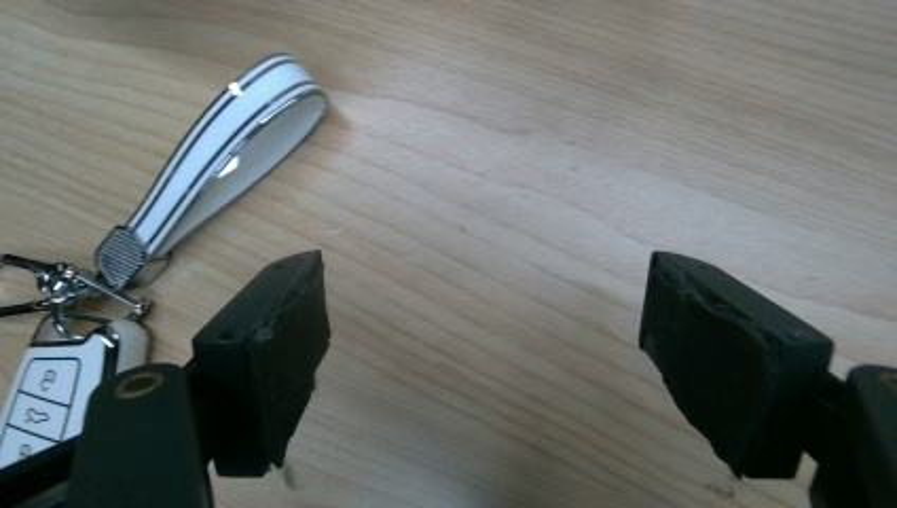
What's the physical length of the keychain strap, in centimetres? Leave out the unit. 9.0
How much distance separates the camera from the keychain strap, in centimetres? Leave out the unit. 12.7
